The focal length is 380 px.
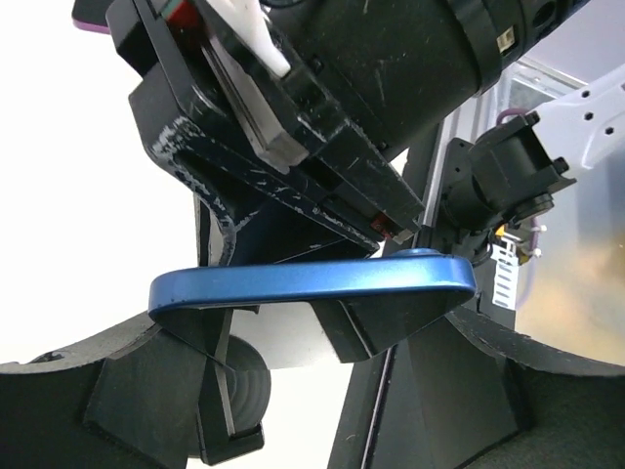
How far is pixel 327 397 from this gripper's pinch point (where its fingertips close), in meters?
0.249

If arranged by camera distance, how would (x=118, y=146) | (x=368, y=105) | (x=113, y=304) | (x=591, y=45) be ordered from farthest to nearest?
(x=591, y=45) > (x=118, y=146) > (x=113, y=304) > (x=368, y=105)

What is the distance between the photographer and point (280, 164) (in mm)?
78

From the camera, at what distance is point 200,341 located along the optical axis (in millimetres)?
107

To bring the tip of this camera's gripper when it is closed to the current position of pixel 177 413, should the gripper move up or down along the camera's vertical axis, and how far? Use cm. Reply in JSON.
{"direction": "down", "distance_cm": 3.0}

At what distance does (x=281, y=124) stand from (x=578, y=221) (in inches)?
22.25

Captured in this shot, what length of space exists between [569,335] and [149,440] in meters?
0.492

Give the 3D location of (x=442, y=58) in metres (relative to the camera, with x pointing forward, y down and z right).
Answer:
(0.092, -0.044, 0.031)

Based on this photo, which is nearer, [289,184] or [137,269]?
[289,184]

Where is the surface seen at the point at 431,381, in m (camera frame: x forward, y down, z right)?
(0.114, 0.042, 0.035)

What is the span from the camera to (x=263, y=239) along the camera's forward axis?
5.12 inches

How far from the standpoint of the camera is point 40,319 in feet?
1.072

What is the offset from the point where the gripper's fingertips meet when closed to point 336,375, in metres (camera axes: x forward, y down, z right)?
(0.220, 0.113, 0.022)

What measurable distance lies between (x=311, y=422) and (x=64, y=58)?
46.2cm

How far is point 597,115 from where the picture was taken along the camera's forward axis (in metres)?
0.296

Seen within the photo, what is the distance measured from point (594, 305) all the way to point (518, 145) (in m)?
0.265

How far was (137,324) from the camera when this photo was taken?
9.6cm

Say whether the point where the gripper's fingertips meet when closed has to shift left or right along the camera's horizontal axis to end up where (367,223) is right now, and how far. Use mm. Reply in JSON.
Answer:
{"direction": "right", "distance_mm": 19}

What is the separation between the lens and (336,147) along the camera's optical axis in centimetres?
7.9

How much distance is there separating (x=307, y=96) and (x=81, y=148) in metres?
0.400

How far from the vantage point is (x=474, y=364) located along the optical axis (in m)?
0.083

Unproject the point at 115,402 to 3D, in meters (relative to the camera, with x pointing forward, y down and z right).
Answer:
(0.073, 0.031, -0.038)

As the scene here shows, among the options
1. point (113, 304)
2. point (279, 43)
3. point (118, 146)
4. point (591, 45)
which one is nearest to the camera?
point (279, 43)

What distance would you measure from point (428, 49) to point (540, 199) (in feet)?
1.008

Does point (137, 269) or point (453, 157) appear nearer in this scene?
point (137, 269)

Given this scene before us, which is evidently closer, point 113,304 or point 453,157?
point 113,304

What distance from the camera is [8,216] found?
349 mm
